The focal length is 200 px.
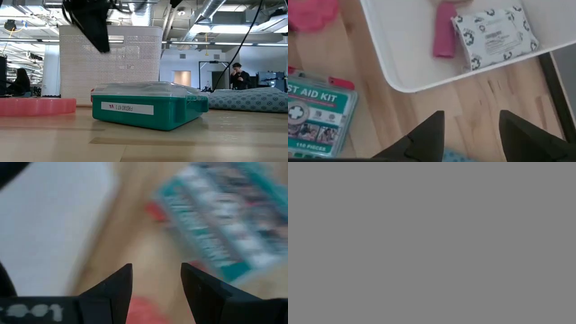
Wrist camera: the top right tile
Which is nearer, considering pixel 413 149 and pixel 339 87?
pixel 413 149

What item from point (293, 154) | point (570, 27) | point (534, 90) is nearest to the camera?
point (293, 154)

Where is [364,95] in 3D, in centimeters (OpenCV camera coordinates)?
(-12.7, 2.8, 39.3)

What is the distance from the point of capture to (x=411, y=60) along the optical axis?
0.415 meters

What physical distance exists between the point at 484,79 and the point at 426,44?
0.483 ft

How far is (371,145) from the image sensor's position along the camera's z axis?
0.383m

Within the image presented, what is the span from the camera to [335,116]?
33.7cm

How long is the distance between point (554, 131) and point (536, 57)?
0.186 meters

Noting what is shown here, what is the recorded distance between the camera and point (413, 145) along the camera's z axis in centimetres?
6.6

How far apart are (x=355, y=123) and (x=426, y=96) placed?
142 mm

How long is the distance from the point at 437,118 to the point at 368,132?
0.327 meters

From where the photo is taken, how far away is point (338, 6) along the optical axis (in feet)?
1.339

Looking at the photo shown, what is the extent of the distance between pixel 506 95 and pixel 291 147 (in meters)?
0.406

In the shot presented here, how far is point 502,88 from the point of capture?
1.440 feet

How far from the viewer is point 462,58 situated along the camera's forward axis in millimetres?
430

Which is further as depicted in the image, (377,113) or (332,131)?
(377,113)

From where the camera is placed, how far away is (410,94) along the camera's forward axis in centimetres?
40.7

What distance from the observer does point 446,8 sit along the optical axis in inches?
16.35

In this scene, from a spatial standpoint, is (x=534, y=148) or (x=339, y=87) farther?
(x=339, y=87)

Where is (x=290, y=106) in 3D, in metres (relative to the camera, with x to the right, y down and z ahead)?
(-0.217, 0.039, 0.327)

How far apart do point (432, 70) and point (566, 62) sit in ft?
4.838

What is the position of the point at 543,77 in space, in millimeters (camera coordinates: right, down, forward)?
(276, -8, 461)

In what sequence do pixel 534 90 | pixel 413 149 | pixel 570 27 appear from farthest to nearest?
pixel 534 90 → pixel 570 27 → pixel 413 149
